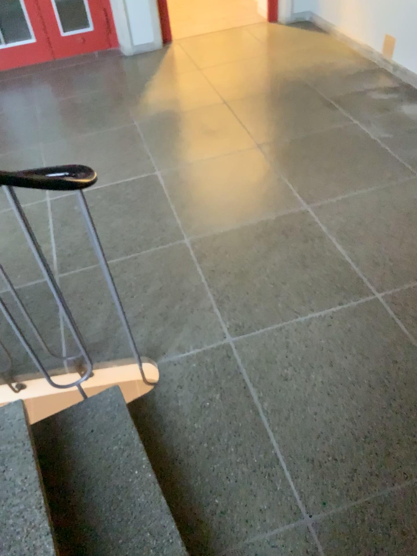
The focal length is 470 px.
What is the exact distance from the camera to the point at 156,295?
216cm

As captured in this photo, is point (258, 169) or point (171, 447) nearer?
point (171, 447)

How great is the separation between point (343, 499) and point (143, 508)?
2.03 feet

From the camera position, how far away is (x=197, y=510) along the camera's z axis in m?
1.48

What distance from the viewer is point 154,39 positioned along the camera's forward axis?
436 cm

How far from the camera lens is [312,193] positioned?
2590 millimetres

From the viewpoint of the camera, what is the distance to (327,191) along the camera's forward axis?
8.50 ft

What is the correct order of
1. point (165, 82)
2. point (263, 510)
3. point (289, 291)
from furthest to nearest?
point (165, 82) > point (289, 291) > point (263, 510)

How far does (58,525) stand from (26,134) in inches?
113

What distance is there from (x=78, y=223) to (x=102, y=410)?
1305 mm

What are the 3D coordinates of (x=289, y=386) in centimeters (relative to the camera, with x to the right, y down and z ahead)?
(31, 43, 175)

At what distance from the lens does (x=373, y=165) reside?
2.73 meters

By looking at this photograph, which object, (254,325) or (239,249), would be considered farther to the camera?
(239,249)

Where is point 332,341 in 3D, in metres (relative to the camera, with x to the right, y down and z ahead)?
(0.50, 0.28, 1.88)

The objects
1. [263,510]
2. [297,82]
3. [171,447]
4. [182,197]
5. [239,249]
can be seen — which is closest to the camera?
[263,510]

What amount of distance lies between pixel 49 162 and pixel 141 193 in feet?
2.58

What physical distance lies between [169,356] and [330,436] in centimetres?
69

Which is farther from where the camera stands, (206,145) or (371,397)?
(206,145)

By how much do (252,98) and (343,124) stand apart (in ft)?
2.55

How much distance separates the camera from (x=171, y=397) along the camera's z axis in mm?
1775

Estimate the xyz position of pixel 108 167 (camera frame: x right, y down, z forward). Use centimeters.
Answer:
(-63, -67, 298)

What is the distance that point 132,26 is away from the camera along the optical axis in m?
4.22

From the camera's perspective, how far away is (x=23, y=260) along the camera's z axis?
2.47 metres
